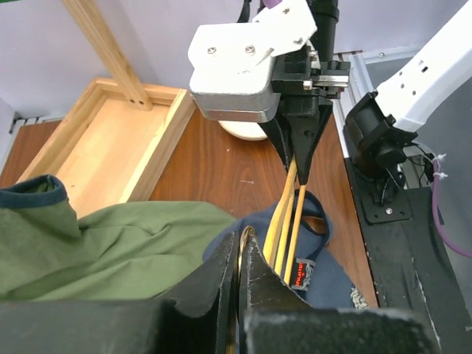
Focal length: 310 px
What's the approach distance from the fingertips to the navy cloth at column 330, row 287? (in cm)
9.1
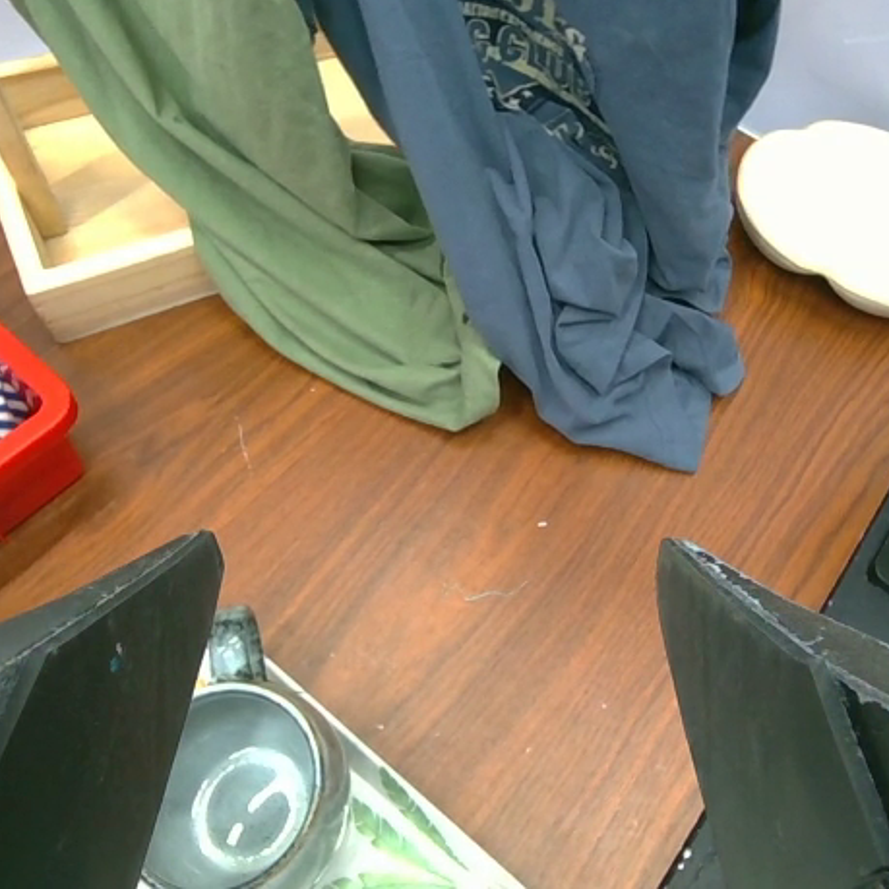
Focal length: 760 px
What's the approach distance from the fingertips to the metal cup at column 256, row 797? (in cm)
2.0
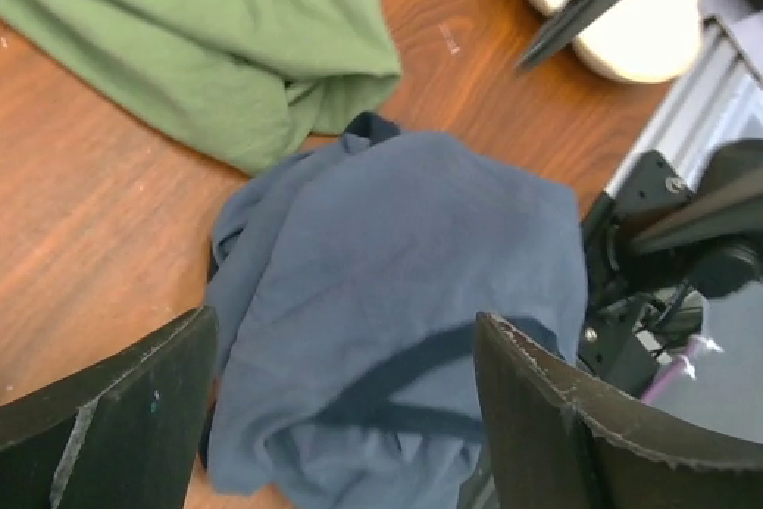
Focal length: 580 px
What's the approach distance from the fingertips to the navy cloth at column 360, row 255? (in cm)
9.0
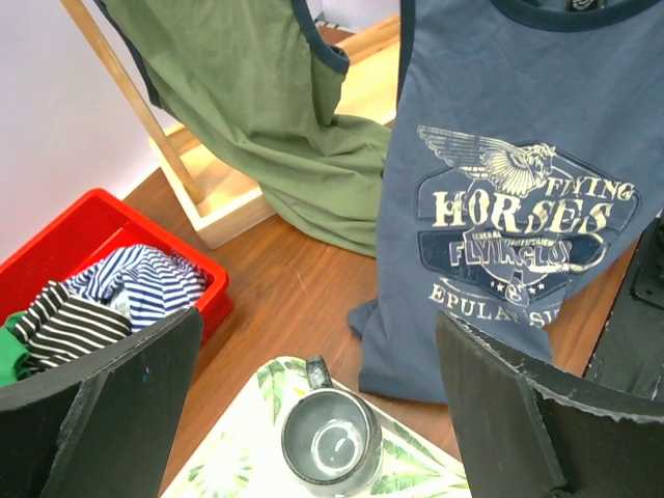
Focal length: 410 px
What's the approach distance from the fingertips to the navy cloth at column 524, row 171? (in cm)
23.5
